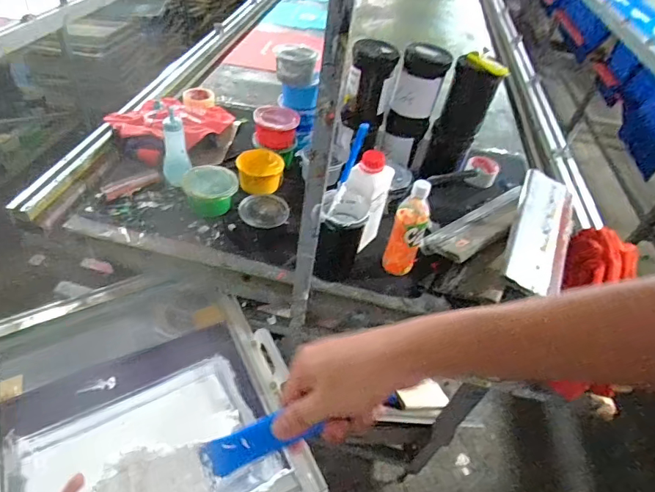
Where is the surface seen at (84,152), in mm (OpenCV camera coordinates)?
(-579, -223, 983)

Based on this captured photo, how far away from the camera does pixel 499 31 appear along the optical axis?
7.016 ft

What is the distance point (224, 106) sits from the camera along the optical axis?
1.245 metres

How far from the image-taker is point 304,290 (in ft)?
2.615

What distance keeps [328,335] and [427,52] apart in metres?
0.640

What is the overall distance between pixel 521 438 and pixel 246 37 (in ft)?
5.630

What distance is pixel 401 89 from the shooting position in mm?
1008

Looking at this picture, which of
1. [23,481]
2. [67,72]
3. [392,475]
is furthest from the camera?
[67,72]

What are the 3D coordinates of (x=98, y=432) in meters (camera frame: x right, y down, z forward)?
(-0.398, 0.324, 0.718)

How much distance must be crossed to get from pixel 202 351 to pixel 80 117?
5.893 feet

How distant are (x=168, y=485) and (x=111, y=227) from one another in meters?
0.630

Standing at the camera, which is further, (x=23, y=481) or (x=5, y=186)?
(x=5, y=186)

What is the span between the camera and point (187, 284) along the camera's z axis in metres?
0.886

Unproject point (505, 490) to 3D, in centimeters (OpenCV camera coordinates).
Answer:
(50.7, 70.1, 129.6)

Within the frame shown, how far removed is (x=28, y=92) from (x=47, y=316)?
1.580 metres

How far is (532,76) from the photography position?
1.685 meters

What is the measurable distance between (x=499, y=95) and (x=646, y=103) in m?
1.007

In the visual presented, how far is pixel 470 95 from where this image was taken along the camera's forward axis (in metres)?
1.030

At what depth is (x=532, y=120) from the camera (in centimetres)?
144.0

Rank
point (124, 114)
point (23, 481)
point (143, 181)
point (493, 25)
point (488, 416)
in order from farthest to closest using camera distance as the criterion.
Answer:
point (493, 25) → point (488, 416) → point (124, 114) → point (143, 181) → point (23, 481)

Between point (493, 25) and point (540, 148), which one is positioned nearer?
point (540, 148)

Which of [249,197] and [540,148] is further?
[540,148]

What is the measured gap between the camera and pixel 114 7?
2271 millimetres
